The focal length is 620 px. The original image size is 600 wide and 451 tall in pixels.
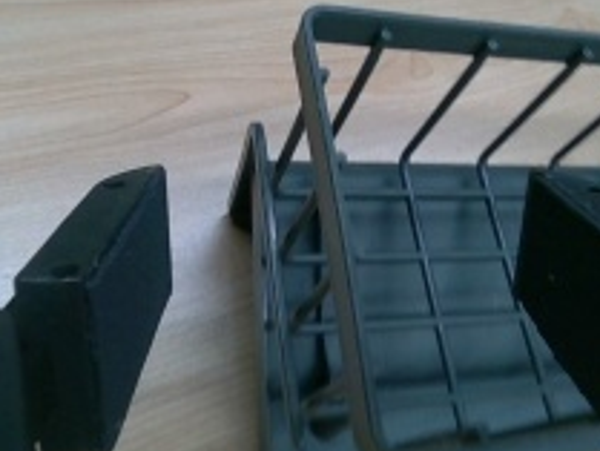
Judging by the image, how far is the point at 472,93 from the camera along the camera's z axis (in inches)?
10.74

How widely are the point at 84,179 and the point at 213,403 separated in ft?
0.28

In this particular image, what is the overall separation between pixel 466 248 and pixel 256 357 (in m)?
0.09

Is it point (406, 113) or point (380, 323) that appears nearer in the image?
point (380, 323)

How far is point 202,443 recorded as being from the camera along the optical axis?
188 mm

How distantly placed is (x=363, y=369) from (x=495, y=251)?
0.13 m

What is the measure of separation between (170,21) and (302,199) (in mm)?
96

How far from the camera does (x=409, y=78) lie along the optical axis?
0.27m

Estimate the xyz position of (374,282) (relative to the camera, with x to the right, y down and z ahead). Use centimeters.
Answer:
(2.4, 1.8, 20.7)

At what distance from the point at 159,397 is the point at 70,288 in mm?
131

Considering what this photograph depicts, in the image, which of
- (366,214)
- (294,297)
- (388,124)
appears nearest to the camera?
(294,297)

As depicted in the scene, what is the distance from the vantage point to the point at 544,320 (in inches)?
3.65

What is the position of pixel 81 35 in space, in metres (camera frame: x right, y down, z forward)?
(-0.084, -0.073, 0.231)

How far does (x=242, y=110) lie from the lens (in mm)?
238

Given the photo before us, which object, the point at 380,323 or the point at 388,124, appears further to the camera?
the point at 388,124

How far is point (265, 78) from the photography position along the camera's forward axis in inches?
9.69

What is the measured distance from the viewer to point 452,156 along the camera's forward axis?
0.26 metres

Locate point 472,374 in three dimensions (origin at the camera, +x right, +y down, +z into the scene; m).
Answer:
(0.054, 0.046, 0.201)

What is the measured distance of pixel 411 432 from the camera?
188 millimetres

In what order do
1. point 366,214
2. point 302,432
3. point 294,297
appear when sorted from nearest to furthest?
1. point 302,432
2. point 294,297
3. point 366,214

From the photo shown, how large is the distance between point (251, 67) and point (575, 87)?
0.16 m

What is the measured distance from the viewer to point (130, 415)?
18.5cm

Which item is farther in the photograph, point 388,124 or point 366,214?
point 388,124
